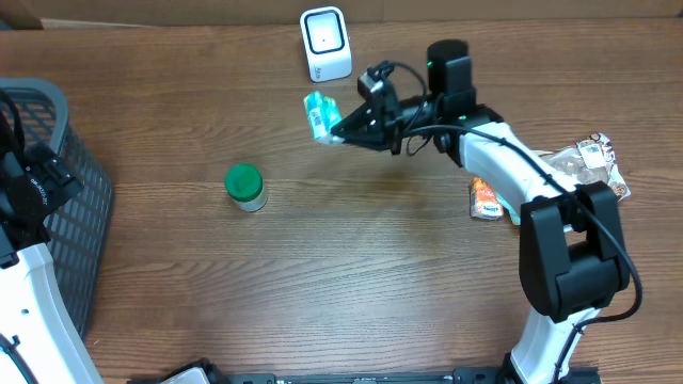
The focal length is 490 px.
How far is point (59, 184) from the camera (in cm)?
52.4
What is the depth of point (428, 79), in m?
0.709
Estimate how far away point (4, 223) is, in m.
0.341
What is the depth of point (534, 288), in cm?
52.1
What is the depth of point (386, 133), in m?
0.706
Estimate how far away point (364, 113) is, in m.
0.738
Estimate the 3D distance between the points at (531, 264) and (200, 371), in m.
0.458
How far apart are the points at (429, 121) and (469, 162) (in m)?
0.107
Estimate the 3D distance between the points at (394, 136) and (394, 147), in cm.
5.5
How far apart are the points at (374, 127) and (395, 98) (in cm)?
5.2
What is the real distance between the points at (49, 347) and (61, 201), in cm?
22.2
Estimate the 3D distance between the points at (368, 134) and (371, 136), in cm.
0.6
